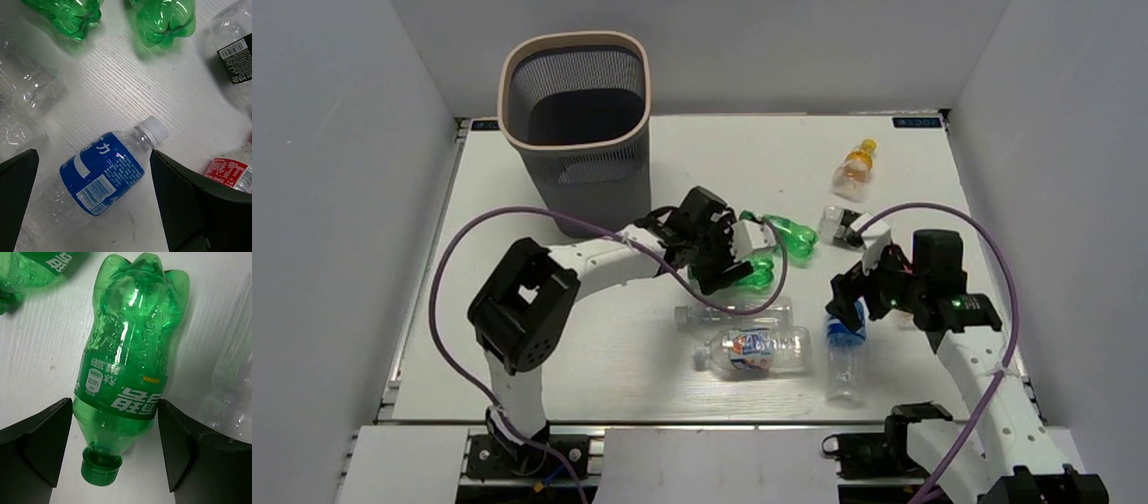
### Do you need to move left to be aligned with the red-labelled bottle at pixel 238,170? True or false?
false

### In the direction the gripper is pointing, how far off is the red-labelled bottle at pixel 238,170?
It's 20 millimetres.

